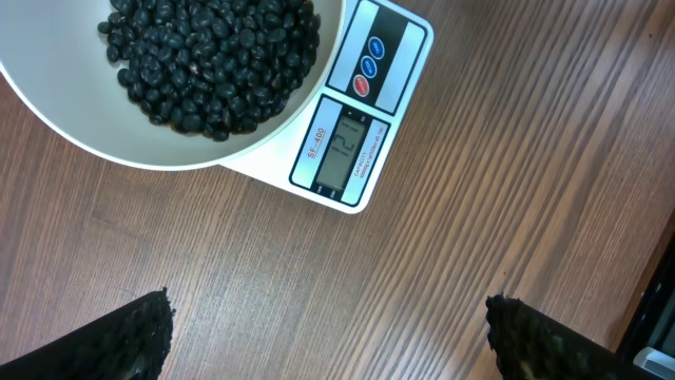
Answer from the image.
How far ahead, along the approach direction, is the bowl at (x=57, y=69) from the gripper fingers (inches)? Roughly is fine.
5 inches

How far ahead, along the approach direction, is the scale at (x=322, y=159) from the gripper fingers (inches)? Roughly is fine.
6 inches

How far ahead, along the approach direction, is the grey display at (x=348, y=137) from the gripper fingers (inches)? Roughly is fine.
7 inches

The bowl — how much sideways and how much up or down to line up (inches)? Roughly is fine.
left 6 inches, up 2 inches

Should the hand be moved left or right to match up with the scale?
left

